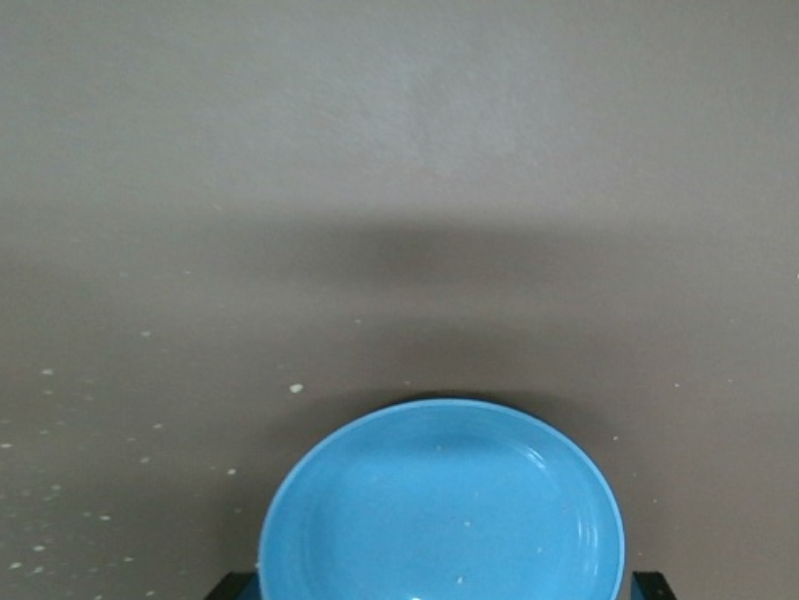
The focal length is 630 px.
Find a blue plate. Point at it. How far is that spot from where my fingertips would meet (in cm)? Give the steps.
Where the fingertips would meet: pixel (448, 585), depth: about 16.4 cm
Blue plate: pixel (443, 544), depth: about 36.0 cm
Ahead = object depth - fingertip depth = 36.0 - 16.4 = 19.6 cm
Right of the fingertips: about -1.5 cm
Down from the fingertips: about 5.1 cm
Distance = sqrt(ahead^2 + right^2 + down^2) = sqrt(19.6^2 + (-1.5)^2 + 5.1^2) = 20.3 cm
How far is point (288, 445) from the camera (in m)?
0.341
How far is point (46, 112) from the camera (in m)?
0.286
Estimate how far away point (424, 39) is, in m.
0.292
